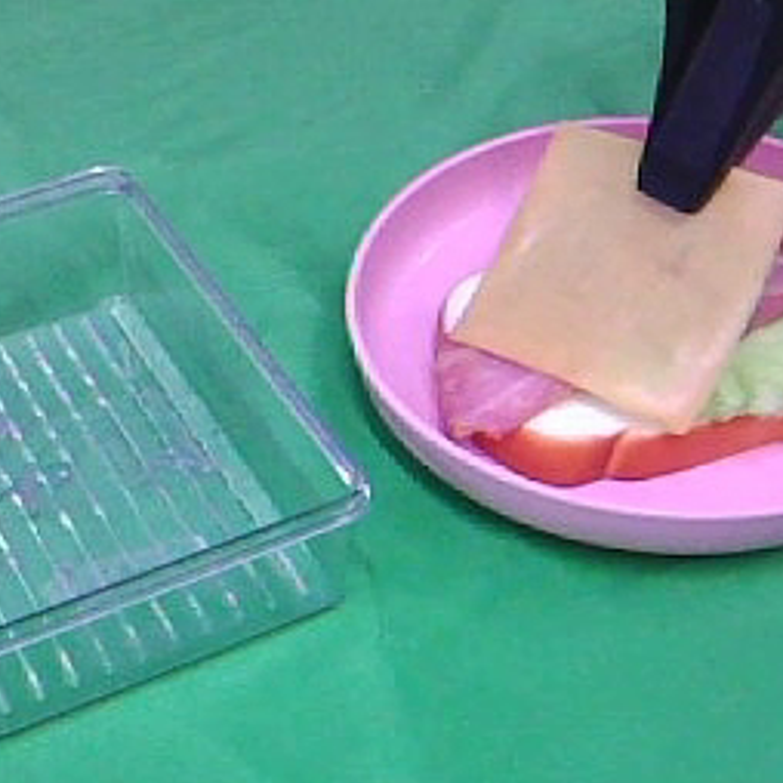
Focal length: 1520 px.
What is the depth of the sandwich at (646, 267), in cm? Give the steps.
Physical size ≈ 11.5 cm
Opposite edges: (622, 136), (684, 467)
Size in the image = √((684 − 622)² + (467 − 136)²) = 337 px
Depth = focal length × physical size ÷ size in the image = 1520 × 11.5 ÷ 337 = 51.9 cm
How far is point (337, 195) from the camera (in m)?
0.608
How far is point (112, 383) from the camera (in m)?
0.540
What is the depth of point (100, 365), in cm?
54.6
